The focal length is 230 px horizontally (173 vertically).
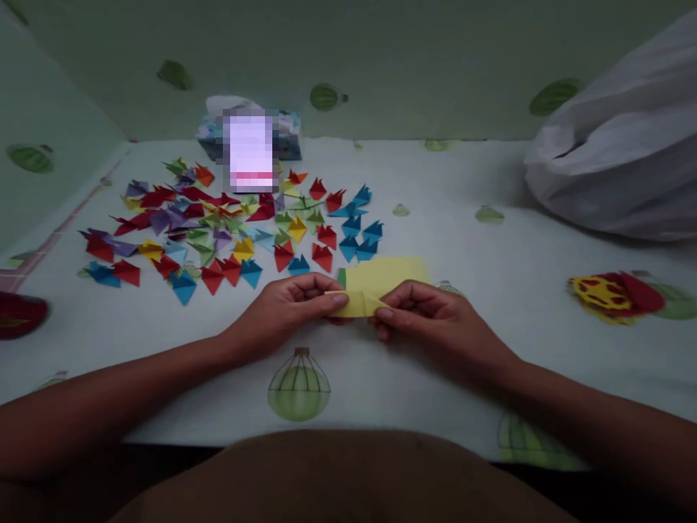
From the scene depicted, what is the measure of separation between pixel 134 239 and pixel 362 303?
0.357 meters

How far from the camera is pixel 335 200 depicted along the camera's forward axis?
0.360 metres

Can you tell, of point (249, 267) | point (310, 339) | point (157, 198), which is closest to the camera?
point (310, 339)

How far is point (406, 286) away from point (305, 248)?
161 mm

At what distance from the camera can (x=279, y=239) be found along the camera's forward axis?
1.027 feet

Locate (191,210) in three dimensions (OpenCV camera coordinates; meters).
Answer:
(-0.244, -0.105, 0.330)

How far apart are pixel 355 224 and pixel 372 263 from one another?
0.085 metres

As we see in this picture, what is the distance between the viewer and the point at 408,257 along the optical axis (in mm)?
319

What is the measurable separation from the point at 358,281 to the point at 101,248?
367 mm

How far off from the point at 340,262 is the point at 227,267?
6.01 inches

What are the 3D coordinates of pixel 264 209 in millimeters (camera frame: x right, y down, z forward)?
(-132, -107, 345)

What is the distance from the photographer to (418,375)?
0.246 m

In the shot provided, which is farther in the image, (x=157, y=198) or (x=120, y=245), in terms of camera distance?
(x=157, y=198)

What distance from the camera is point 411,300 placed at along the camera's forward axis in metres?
0.224

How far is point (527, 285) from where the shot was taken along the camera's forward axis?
31.3 cm

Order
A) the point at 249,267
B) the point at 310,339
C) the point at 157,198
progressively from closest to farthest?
the point at 310,339 → the point at 249,267 → the point at 157,198

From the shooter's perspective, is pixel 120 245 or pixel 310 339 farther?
pixel 120 245

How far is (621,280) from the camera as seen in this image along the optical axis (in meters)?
0.321

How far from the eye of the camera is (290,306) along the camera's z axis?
0.613 feet

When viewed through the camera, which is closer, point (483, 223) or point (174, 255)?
point (174, 255)

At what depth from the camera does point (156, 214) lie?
1.015 feet

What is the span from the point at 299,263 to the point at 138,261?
0.231 m

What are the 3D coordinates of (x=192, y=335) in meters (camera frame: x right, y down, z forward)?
(-0.175, 0.110, 0.232)
